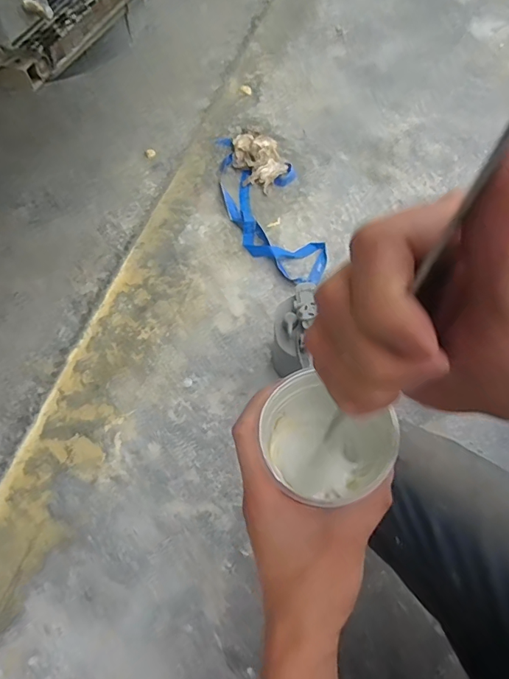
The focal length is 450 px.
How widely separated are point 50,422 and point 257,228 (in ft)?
1.804

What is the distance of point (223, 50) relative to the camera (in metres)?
1.238

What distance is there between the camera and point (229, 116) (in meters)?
1.142

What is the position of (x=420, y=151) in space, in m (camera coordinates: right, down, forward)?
(0.405, -0.460, 1.089)

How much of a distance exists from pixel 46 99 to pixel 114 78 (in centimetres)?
18.5

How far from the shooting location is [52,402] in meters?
0.809

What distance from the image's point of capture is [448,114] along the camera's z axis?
1.134 m

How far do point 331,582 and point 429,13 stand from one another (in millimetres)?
1655

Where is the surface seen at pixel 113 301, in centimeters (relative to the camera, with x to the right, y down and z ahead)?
(-27.9, -7.5, 89.8)

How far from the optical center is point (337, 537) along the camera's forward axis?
25.2 cm

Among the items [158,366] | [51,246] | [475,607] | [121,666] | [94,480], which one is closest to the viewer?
[475,607]

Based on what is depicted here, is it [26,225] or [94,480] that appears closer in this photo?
[94,480]

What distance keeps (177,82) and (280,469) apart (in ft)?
3.929

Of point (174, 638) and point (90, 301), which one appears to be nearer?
point (174, 638)

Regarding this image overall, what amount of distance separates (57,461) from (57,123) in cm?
83.0

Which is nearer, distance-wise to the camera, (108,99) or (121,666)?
(121,666)

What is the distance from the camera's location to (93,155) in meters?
1.058

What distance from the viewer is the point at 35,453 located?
30.34 inches

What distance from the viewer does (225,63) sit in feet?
3.983

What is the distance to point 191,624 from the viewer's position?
664mm

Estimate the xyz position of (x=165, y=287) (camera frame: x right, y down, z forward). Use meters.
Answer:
(-0.181, -0.107, 0.919)

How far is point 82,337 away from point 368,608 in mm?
667

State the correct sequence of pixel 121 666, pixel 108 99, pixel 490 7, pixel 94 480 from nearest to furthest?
pixel 121 666 < pixel 94 480 < pixel 108 99 < pixel 490 7
